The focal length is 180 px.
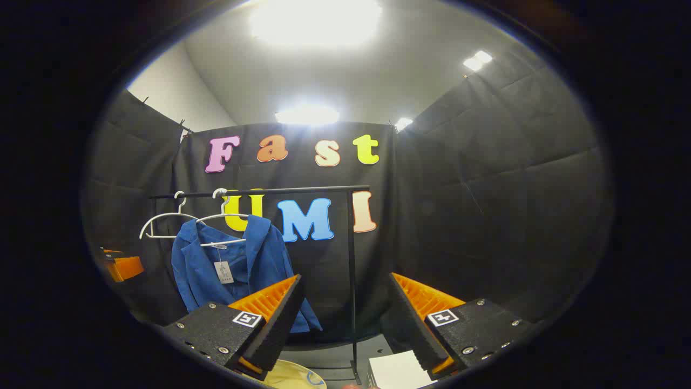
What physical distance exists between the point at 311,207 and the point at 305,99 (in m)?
2.283

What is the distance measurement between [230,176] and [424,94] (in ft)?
9.366

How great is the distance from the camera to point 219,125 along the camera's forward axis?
83.00 inches

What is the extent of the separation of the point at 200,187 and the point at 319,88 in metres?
2.217

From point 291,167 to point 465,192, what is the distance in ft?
3.416

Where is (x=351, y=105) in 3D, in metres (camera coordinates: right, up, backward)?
(0.082, 1.750, -2.491)

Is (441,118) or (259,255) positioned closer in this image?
(259,255)

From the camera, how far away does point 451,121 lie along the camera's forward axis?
66.5 cm

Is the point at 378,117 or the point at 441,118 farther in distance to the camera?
the point at 378,117

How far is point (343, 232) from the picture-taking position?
3.563 ft

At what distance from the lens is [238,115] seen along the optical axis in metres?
2.434

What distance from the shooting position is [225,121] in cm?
227.4

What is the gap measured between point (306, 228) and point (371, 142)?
865 millimetres

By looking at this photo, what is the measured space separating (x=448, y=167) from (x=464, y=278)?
0.571 metres

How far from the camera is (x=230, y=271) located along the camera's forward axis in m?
0.435

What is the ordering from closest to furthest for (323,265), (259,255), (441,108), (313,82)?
(259,255) < (441,108) < (323,265) < (313,82)

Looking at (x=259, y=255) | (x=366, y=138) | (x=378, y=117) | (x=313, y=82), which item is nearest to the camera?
(x=259, y=255)

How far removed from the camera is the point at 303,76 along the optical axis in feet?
5.896

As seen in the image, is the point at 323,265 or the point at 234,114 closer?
the point at 323,265

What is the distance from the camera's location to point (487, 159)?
0.472 m

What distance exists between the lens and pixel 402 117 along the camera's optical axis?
9.002 ft

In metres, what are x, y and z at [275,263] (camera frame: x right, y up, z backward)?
(-0.242, -0.252, -0.515)

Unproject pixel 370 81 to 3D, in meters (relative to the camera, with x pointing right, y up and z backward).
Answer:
(0.342, 1.908, -1.923)
